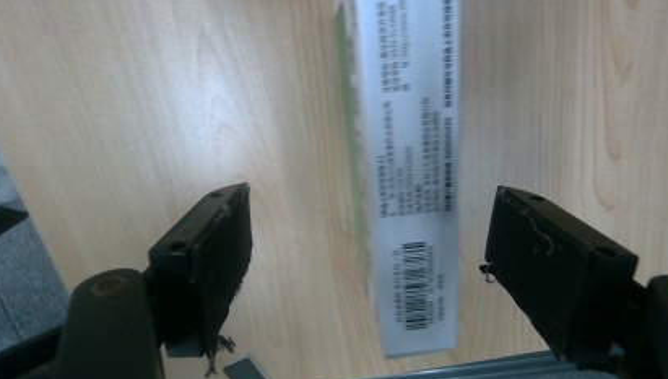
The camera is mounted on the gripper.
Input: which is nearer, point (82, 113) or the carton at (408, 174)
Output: the carton at (408, 174)
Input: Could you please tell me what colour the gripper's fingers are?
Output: The gripper's fingers are black.
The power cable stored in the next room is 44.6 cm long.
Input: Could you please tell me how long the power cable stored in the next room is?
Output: The power cable is 44.6 cm long.
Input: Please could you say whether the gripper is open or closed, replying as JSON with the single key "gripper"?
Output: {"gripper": "open"}
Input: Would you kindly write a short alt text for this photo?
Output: A long box with printed text and a barcode lies on a wood-grain surface between two gripper fingers.
